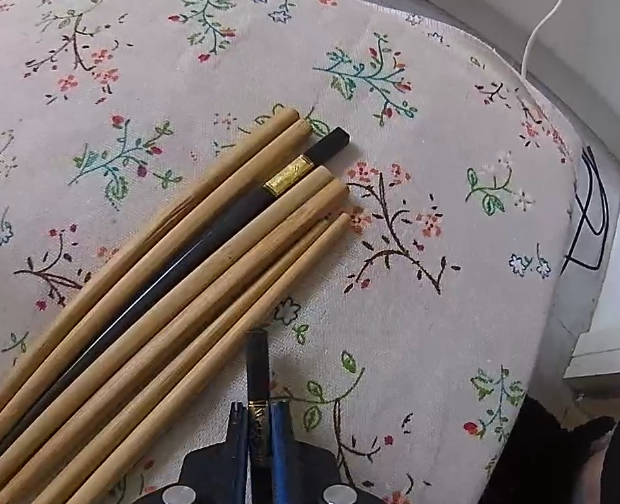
Operator: What depth does the camera see the spot at (275, 209) at? Tell me briefly.
Robot: 14.2 cm.
Operator: What depth does the camera see the spot at (565, 138) at? Tell me briefly.
Robot: 19.2 cm.
Operator: What depth does the camera see the spot at (48, 95) at? Tell me briefly.
Robot: 14.9 cm.
Operator: What depth does the camera see the spot at (290, 233) at? Tell me briefly.
Robot: 14.1 cm.
Operator: What depth does the camera see the spot at (49, 157) at? Tell me briefly.
Robot: 14.0 cm.
Operator: What depth does the camera see the spot at (471, 103) at? Tell me briefly.
Robot: 18.3 cm.
Operator: Give the depth of the spot at (559, 46) relative to the camera. Tell me briefly.
Robot: About 48.2 cm.
Operator: How far are the spot at (471, 103) and the spot at (48, 95) from each other? Tell me briefly.
Robot: Straight line: 19.4 cm.
